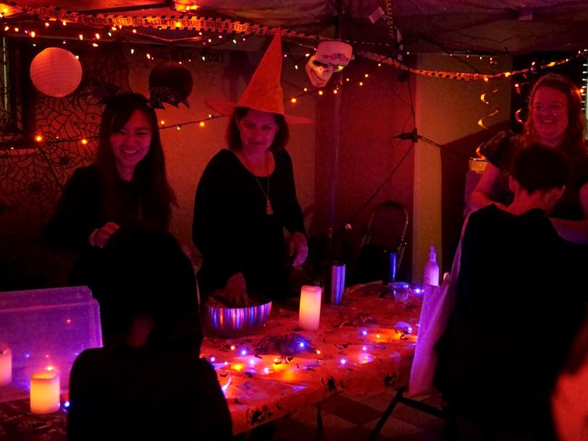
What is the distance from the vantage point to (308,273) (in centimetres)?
431

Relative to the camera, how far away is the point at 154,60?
5.21m

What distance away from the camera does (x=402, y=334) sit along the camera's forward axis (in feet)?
9.02

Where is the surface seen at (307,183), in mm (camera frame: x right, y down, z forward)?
(119, -332, 6210)

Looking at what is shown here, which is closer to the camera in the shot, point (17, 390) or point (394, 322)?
point (17, 390)

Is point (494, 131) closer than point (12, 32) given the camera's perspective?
No

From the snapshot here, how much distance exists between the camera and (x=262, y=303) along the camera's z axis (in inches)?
104

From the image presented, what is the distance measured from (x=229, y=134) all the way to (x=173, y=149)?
2.35 metres

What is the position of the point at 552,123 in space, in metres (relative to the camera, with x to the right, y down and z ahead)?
(1.10, -0.41, 2.92)

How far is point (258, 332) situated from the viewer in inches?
105

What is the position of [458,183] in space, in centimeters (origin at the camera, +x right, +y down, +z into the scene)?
(135, -30, 566)

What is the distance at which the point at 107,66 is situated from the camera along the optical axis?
16.3ft

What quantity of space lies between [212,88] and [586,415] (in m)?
5.09

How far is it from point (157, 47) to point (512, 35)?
8.40 feet

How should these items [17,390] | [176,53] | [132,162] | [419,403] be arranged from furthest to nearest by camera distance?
[176,53] > [419,403] > [132,162] > [17,390]

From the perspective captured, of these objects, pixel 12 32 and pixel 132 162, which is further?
pixel 12 32

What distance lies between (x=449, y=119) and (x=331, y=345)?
339 cm

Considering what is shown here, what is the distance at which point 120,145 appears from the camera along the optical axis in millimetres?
2664

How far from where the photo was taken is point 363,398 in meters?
4.21

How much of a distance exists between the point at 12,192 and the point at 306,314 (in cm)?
286

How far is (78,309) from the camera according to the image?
210 centimetres

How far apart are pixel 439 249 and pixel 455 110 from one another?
114cm

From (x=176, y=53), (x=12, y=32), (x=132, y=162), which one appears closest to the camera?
(x=132, y=162)
